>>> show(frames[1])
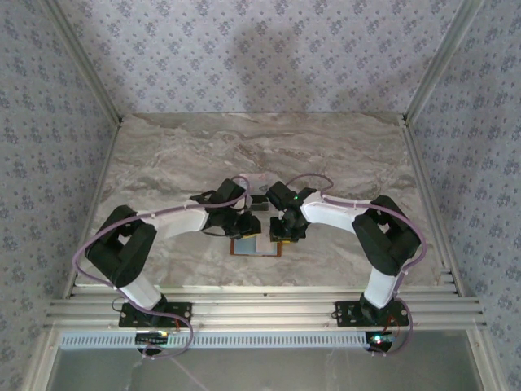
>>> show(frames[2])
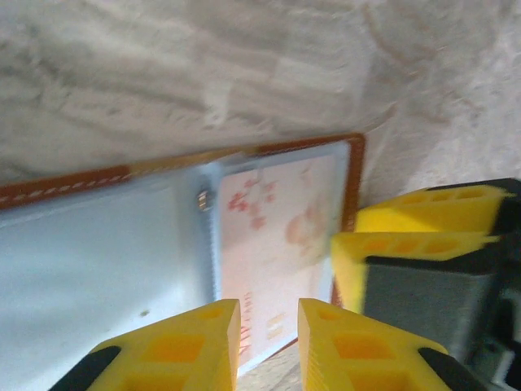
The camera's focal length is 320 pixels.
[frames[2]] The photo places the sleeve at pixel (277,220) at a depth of 4.9in.
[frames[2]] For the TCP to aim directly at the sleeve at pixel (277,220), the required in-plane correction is 0.1in right and 0.4in up.
